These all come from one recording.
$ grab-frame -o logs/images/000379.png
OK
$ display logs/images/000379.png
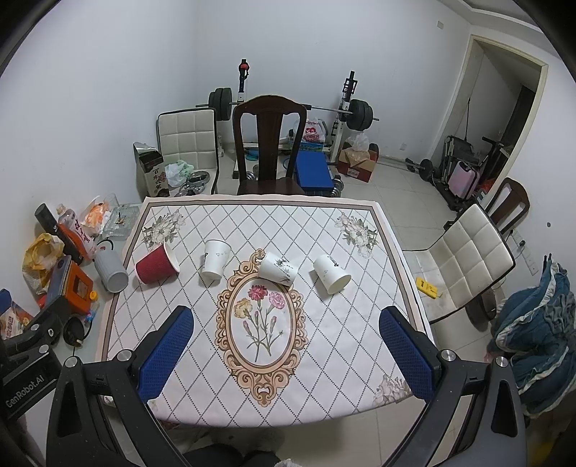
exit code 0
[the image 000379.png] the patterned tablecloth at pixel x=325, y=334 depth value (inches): 20
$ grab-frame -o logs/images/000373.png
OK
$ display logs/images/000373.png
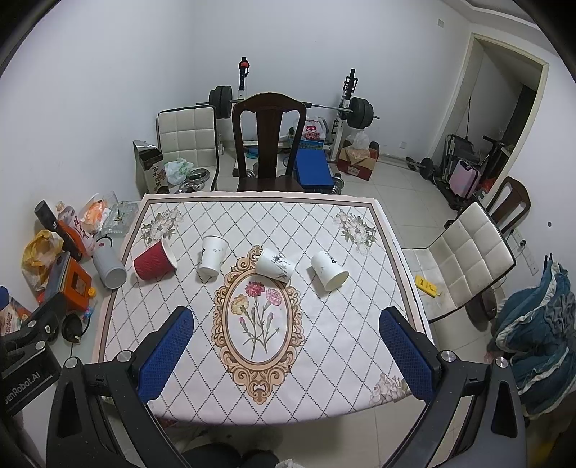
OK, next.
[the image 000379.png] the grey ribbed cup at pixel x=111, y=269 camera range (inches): 18
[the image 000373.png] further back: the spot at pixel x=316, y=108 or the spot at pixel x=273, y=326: spot at pixel x=316, y=108
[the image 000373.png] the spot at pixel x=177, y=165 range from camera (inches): 47
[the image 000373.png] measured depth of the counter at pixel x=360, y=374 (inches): 17
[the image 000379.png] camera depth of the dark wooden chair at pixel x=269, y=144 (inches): 48
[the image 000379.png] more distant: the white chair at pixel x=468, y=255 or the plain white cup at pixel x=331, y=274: white chair
